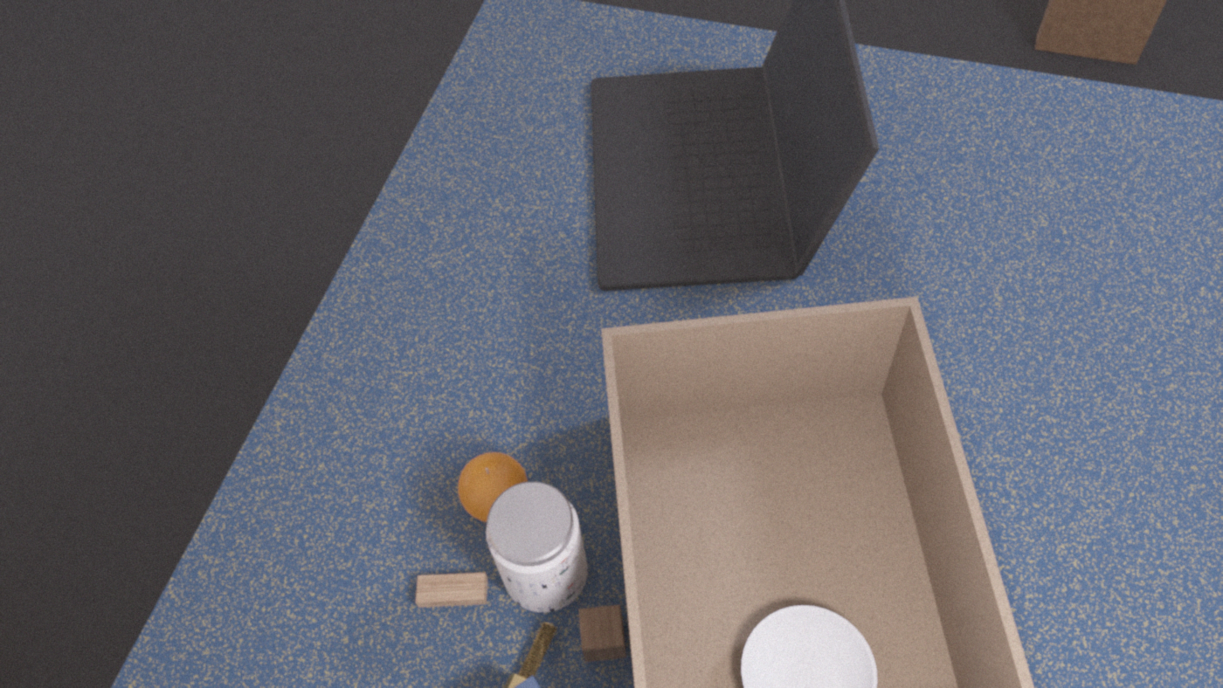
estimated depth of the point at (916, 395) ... 98 centimeters
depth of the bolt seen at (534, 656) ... 97 centimeters
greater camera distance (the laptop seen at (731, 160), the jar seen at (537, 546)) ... The laptop
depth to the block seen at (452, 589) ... 101 centimeters
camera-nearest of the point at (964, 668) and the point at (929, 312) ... The point at (964, 668)
